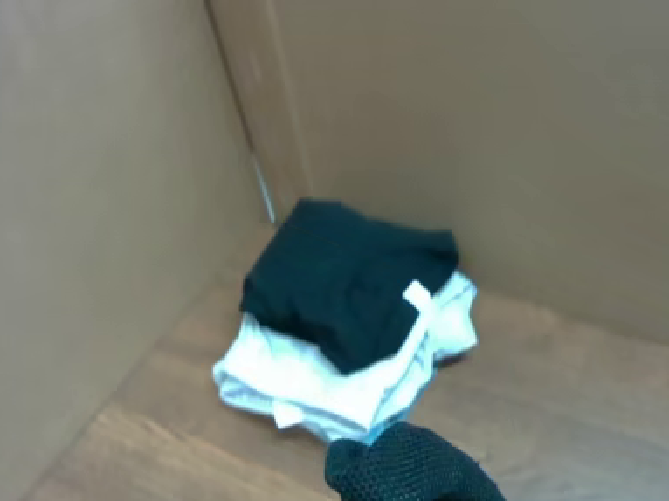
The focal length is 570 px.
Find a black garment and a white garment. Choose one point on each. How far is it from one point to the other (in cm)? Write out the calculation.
Black garment: at (339, 262), depth: about 67.7 cm
White garment: at (278, 377), depth: about 65.5 cm
Gap in the image plane: about 15.1 cm
Depth gap = 67.7 - 65.5 = 2.2 cm
Total distance = sqrt(gap in the image plane^2 + depth gap^2) = sqrt(15.1^2 + 2.2^2) = 15.3 cm
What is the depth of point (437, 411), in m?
0.717
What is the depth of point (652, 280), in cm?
70.2
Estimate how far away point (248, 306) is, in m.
0.674
